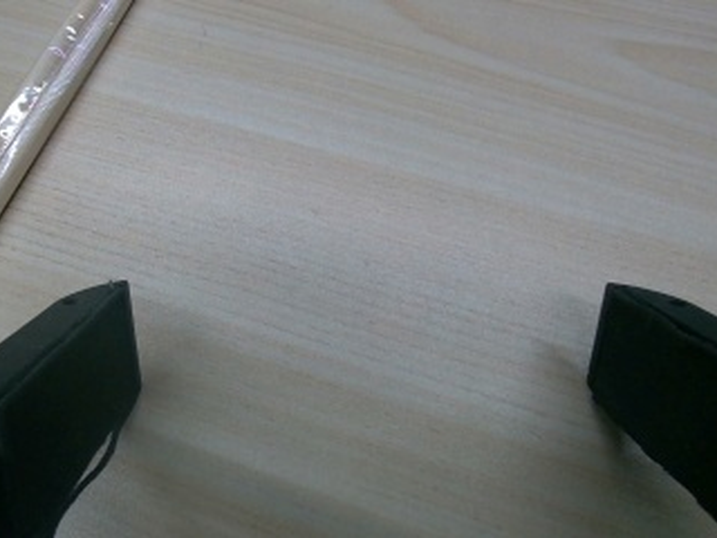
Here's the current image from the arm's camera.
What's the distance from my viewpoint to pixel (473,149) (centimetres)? From the viewpoint of this photo, pixel (473,149) is 12.8 centimetres away.
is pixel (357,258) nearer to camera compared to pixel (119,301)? no
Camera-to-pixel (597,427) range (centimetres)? The distance between the lens and pixel (597,427) is 10.0 centimetres.
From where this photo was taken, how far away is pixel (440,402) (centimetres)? The distance between the camera and pixel (440,402) comes out to 9.9 centimetres.
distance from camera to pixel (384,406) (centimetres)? The camera sees pixel (384,406) at a depth of 9.8 centimetres.
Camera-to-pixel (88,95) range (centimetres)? From where the picture was taken, pixel (88,95) is about 12.8 centimetres away.
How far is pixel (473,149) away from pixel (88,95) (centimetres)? Measured point to point, pixel (473,149) and pixel (88,95) are 10.5 centimetres apart.
